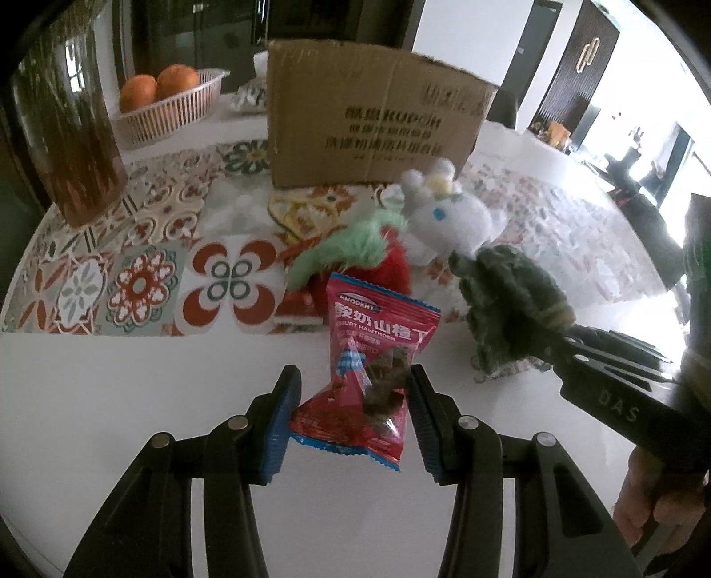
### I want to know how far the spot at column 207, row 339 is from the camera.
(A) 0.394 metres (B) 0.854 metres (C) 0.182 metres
C

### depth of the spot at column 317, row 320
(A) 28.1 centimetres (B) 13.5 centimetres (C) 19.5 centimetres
C

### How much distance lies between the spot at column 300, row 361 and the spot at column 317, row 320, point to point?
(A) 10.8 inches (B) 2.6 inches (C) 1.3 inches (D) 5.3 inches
C

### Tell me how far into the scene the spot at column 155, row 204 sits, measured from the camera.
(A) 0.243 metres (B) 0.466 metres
A

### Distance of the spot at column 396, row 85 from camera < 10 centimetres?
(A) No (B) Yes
A

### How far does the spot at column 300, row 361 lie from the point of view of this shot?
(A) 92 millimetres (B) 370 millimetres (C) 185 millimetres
C

